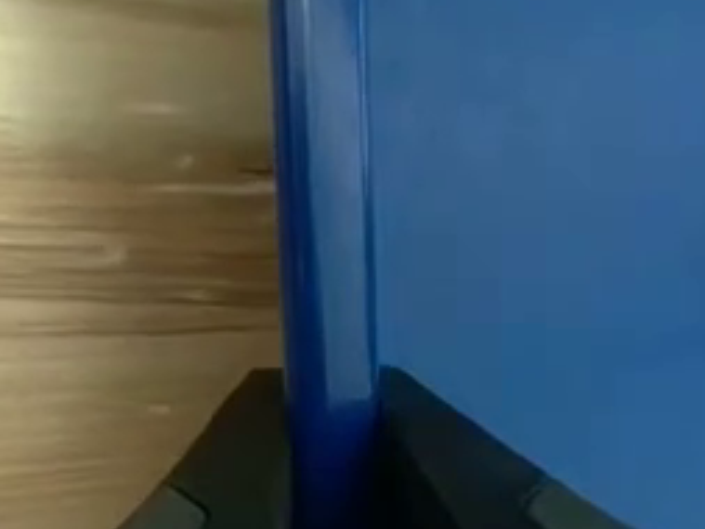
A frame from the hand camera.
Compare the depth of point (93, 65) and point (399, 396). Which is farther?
point (93, 65)
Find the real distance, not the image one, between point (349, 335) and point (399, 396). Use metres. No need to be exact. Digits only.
0.01
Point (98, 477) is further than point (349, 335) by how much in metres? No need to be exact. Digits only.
0.05
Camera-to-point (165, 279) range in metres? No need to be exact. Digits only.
0.15
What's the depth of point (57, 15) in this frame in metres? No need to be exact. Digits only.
0.13
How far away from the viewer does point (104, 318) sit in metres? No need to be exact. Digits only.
0.14
